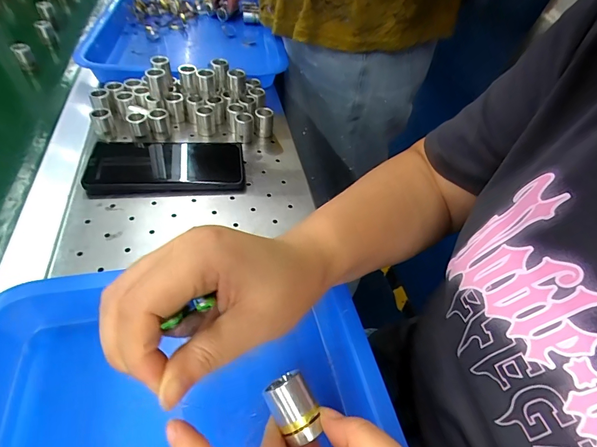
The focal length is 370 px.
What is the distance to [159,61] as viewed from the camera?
46.7cm

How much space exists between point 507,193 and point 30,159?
1.569 feet

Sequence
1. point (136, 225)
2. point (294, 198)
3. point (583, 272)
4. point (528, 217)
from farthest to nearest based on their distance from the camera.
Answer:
1. point (294, 198)
2. point (136, 225)
3. point (528, 217)
4. point (583, 272)

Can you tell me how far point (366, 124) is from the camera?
2.044 ft

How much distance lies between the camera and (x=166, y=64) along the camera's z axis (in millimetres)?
469

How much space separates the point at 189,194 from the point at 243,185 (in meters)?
0.06

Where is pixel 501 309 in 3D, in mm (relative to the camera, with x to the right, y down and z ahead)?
(115, 49, 210)

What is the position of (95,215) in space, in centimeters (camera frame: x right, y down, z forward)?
(-19.6, -0.8, 35.6)

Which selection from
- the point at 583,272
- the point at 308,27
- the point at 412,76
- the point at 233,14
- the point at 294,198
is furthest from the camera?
the point at 233,14

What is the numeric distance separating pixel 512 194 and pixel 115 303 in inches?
8.87

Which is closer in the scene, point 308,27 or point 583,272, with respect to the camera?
point 583,272

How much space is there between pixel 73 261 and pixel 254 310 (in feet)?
0.75

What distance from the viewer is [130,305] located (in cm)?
15.0

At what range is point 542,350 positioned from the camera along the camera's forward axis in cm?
18.9

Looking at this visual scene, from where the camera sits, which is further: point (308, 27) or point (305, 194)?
point (308, 27)

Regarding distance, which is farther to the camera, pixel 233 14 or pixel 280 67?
pixel 233 14

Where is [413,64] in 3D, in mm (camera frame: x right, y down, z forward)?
(180, -249, 577)

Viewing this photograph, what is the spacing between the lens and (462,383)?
231 mm

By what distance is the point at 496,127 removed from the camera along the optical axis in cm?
25.5

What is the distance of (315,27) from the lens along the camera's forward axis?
0.52 m

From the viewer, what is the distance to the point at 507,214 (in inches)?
8.79

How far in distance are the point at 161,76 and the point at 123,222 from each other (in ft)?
0.66

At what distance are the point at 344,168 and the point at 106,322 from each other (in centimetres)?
57.6
